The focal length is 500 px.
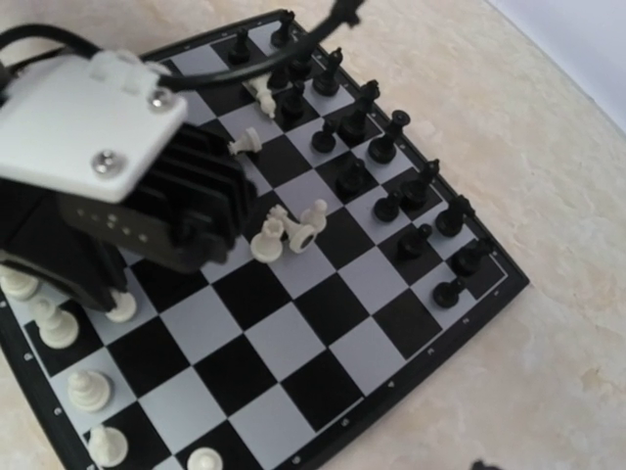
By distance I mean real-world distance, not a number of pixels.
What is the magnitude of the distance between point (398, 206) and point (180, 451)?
0.613 feet

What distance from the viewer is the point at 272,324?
26.1 centimetres

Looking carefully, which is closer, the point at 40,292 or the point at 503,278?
the point at 40,292

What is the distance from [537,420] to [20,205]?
300mm

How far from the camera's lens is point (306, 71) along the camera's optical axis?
1.153 ft

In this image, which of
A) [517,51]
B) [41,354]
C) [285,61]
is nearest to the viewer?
[285,61]

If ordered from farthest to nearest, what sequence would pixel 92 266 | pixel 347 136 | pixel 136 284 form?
pixel 347 136, pixel 136 284, pixel 92 266

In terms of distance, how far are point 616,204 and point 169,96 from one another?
402 mm

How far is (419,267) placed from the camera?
296 millimetres

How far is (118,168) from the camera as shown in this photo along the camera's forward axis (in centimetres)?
11.3

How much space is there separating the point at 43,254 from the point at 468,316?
0.231 meters

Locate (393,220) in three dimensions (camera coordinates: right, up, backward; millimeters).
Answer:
(53, 9, -308)

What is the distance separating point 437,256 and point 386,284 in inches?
1.64

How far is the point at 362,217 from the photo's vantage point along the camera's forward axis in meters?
0.304

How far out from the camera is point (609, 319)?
0.332 metres

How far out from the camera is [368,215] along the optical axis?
30.5 cm

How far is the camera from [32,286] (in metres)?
0.235

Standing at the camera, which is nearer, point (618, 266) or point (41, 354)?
point (41, 354)

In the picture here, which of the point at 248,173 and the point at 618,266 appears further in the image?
the point at 618,266

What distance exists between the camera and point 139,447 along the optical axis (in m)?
0.218

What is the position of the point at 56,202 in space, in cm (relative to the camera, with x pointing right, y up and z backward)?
(-8.7, 1.1, -16.1)

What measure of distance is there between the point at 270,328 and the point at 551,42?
0.449 metres

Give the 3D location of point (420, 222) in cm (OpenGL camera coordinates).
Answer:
(7.1, 0.8, -31.2)
